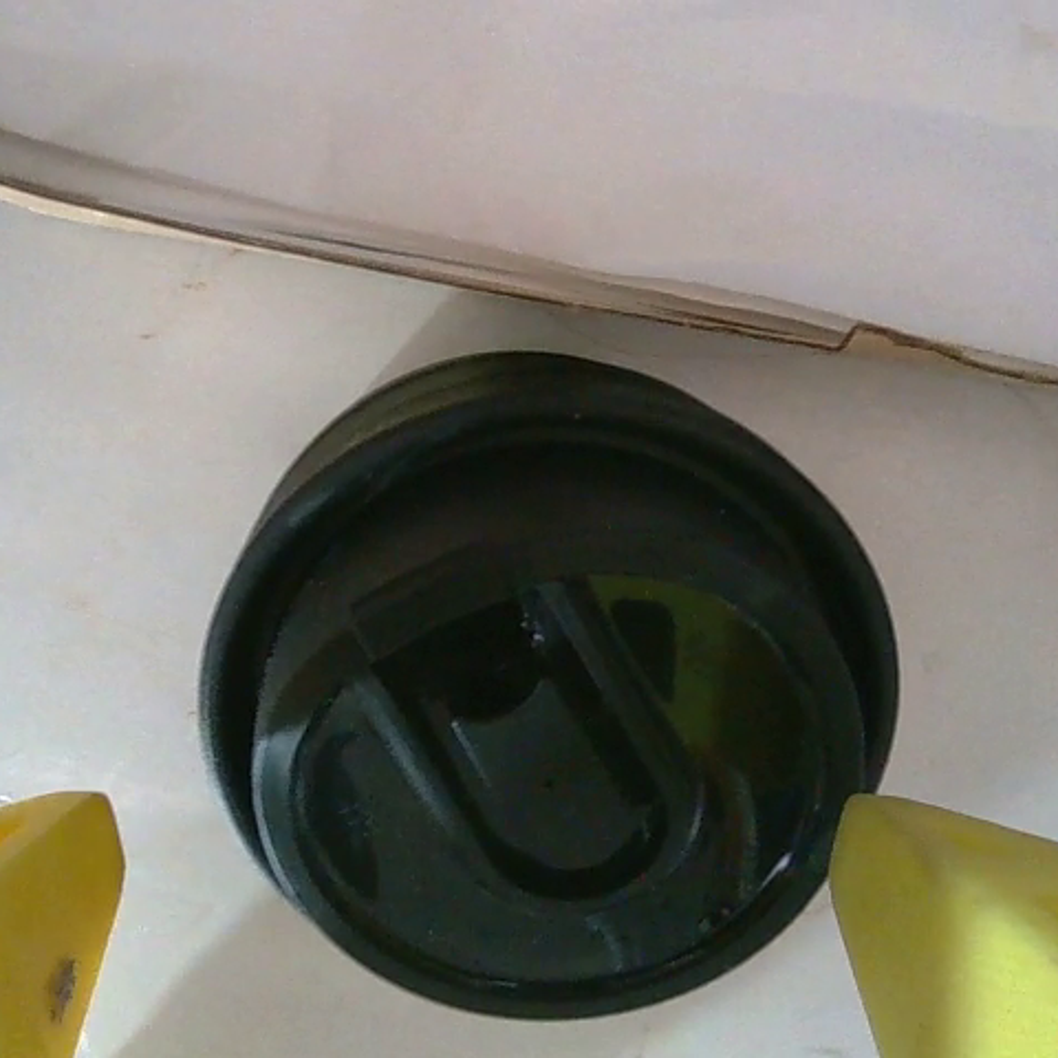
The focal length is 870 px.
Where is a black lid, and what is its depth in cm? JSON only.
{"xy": [549, 660], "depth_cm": 10.3}
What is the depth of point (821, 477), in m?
0.151
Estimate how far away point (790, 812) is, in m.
0.111
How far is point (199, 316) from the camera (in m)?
0.148
